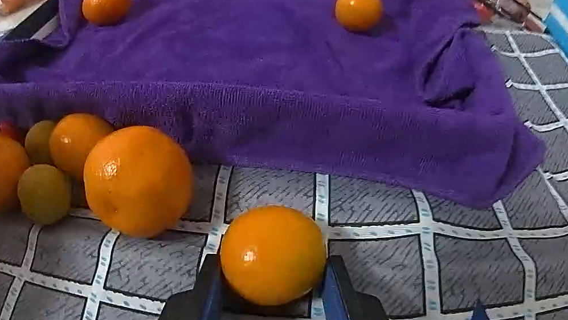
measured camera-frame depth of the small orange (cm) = 10.0
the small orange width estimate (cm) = 3.4
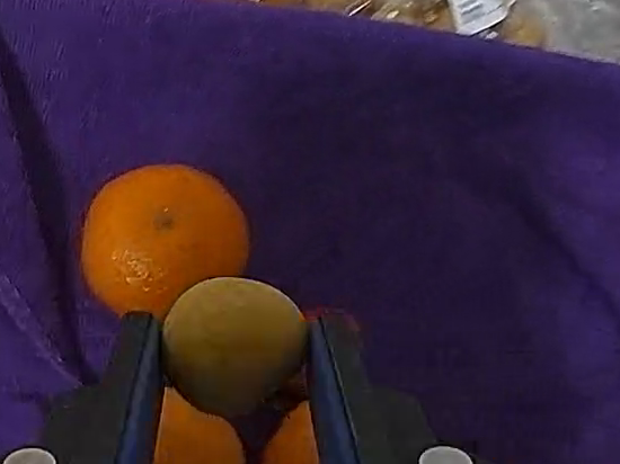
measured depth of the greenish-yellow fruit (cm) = 10.9
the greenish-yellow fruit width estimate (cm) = 2.4
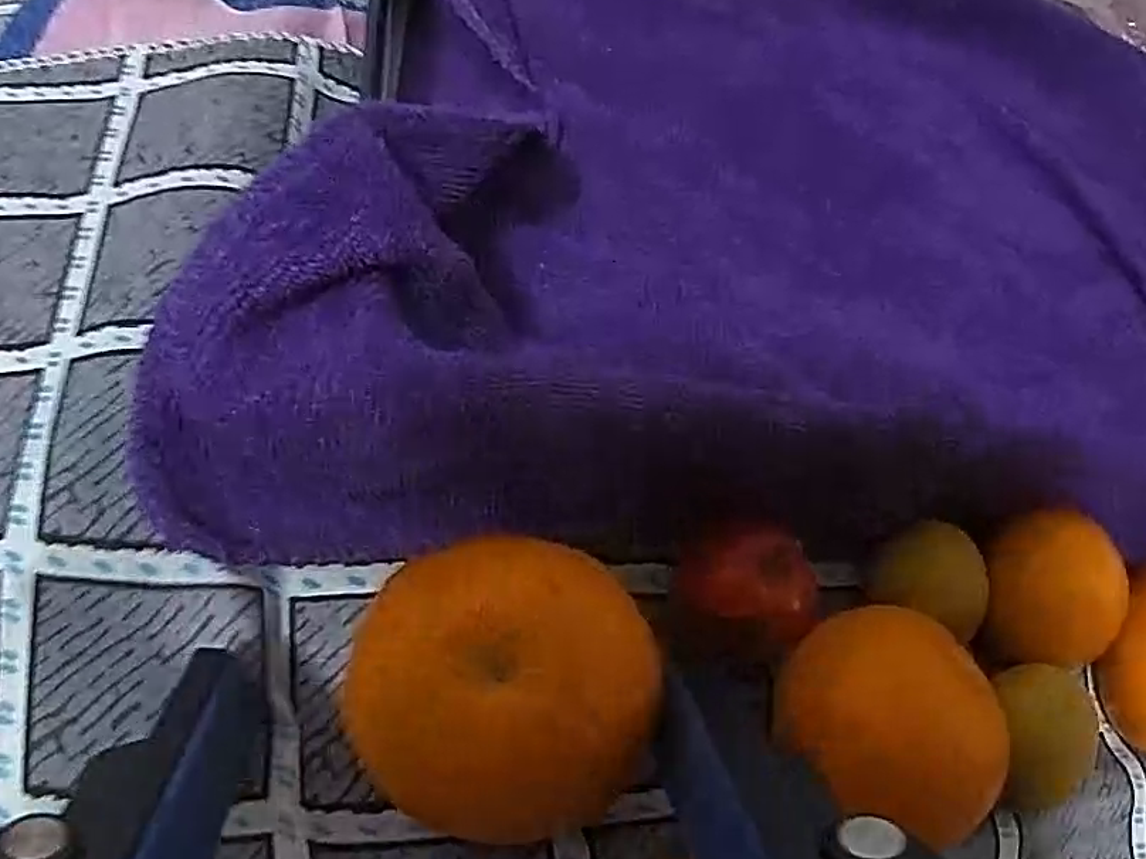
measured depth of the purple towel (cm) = 17.6
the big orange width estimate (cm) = 3.9
